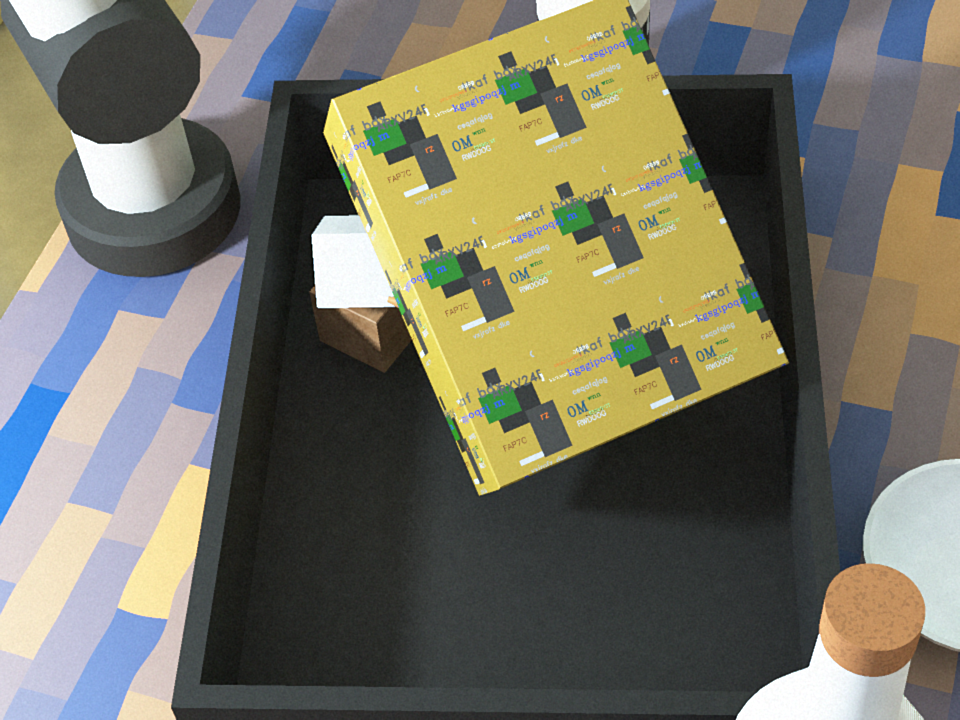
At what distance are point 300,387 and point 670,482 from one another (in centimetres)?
21.3

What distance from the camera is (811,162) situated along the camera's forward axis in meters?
1.039

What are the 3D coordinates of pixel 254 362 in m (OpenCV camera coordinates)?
(-0.117, 0.001, 0.888)

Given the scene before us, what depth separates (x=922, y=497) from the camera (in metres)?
0.868

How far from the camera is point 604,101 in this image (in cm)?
83.5

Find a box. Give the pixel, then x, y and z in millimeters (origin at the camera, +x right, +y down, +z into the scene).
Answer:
[550, 240], at (34, -57, 822)

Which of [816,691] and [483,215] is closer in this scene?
[816,691]

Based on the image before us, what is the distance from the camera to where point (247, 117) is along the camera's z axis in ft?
3.580

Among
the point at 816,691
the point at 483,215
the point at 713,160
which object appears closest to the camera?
the point at 816,691

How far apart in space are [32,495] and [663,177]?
380 mm

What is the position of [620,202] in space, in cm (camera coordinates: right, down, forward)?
(6.8, -7.6, 83.0)

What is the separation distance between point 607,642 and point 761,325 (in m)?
0.174

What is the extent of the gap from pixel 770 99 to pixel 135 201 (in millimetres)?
371

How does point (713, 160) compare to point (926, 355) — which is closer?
point (926, 355)

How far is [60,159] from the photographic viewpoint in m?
1.974

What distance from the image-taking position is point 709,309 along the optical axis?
0.830 m

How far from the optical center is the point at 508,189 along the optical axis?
82.2 cm

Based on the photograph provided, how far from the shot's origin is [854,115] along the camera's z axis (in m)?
1.061
